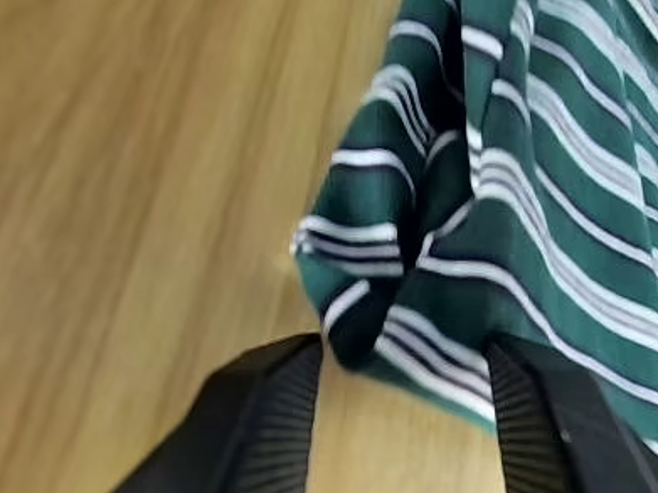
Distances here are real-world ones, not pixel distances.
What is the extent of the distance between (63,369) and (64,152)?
0.04 m

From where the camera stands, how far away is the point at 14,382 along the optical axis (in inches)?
3.71

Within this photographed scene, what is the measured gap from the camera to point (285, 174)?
13.0 centimetres

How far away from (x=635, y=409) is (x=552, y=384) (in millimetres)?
111

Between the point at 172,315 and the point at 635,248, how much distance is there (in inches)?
5.77

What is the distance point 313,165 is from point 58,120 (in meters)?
0.06

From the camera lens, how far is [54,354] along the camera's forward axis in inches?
3.85

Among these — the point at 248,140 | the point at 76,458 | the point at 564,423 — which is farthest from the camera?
the point at 248,140

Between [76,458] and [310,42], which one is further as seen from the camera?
[310,42]

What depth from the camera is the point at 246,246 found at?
12.0 cm

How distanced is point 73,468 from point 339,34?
0.408 feet

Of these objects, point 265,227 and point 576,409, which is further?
point 265,227

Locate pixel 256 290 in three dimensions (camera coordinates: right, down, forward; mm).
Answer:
(-17, 10, 118)

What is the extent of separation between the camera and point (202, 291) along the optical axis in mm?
113

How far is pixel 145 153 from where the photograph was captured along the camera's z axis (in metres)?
0.12

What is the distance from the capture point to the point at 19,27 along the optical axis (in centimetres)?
11.3

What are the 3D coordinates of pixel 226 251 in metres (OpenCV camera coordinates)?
(-0.023, 0.001, 0.118)

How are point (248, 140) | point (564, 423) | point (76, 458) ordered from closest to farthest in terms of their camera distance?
point (564, 423) → point (76, 458) → point (248, 140)

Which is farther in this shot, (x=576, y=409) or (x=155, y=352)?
(x=155, y=352)

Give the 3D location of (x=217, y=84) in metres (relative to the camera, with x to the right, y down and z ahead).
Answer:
(-0.026, -0.038, 0.130)

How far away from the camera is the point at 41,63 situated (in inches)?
4.42

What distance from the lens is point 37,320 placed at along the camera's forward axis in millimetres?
98

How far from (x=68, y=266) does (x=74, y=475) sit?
0.04m
